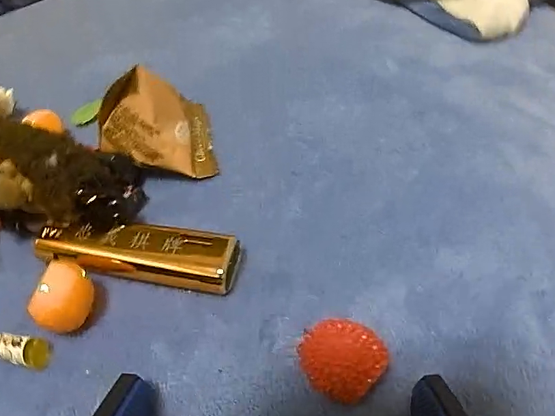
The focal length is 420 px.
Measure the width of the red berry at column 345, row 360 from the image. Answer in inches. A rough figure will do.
About 1 inch
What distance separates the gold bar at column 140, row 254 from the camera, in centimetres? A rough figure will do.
About 14 centimetres
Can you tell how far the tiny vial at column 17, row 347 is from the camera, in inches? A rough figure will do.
About 5 inches
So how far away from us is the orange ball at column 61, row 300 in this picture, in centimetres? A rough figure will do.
About 12 centimetres
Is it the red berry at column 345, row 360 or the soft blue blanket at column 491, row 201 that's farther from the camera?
The soft blue blanket
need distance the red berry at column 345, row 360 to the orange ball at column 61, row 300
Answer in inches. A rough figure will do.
About 3 inches
